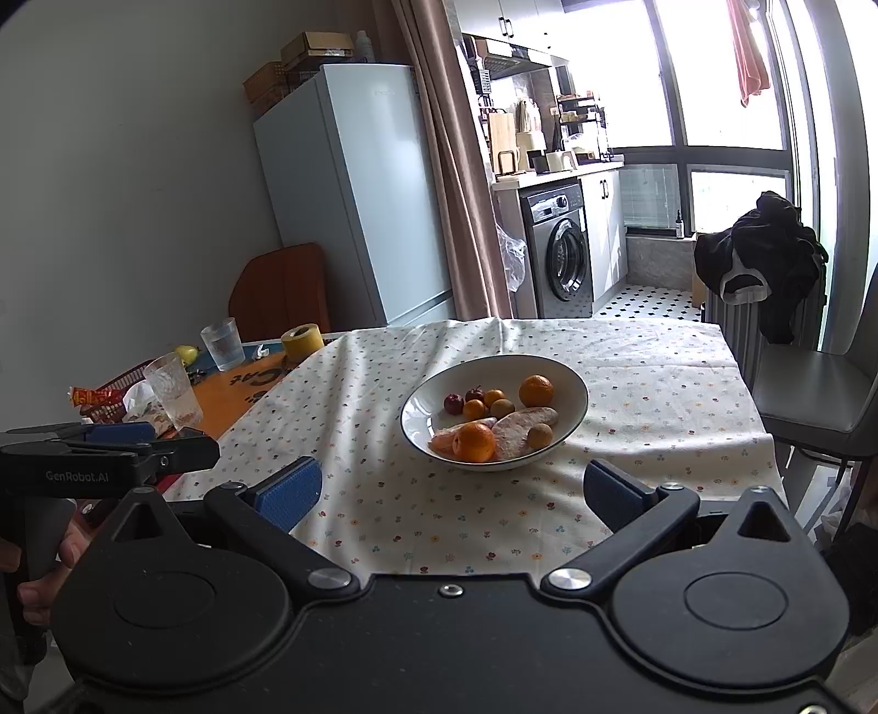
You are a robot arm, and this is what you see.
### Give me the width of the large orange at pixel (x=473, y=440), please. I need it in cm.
4.0 cm

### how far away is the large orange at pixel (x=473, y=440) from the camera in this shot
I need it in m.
0.379 m

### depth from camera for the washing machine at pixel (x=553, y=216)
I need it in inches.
73.8 in

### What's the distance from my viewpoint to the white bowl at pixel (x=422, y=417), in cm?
47.1 cm

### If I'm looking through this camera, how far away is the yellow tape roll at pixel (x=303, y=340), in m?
0.742 m

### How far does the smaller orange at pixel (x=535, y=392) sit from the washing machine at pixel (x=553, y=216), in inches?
65.3 in

